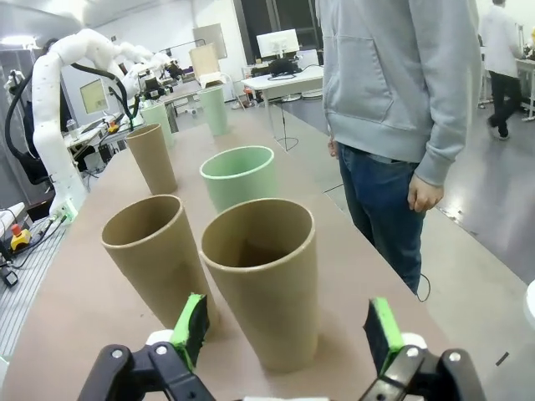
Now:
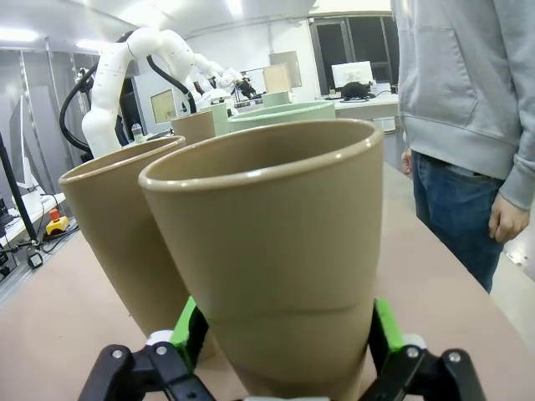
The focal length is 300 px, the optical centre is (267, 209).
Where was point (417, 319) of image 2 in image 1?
[344, 291]
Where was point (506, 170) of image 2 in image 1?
[419, 154]
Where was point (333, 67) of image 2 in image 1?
[259, 37]
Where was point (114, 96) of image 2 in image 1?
[55, 107]
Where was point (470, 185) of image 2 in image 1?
[389, 170]
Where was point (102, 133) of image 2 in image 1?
[53, 145]
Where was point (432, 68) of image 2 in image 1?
[353, 74]
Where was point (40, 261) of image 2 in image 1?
[16, 279]
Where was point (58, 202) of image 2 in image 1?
[15, 216]
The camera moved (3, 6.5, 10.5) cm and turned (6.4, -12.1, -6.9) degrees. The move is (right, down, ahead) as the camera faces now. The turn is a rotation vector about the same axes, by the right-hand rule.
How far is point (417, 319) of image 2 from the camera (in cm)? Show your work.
Match in image 1: (344, 291)
Lens distortion: too large to triangulate
Depth ≈ 21.2 cm
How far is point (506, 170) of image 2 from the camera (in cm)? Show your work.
Match in image 1: (419, 154)
Lens distortion: too large to triangulate
Depth ≈ 43.4 cm
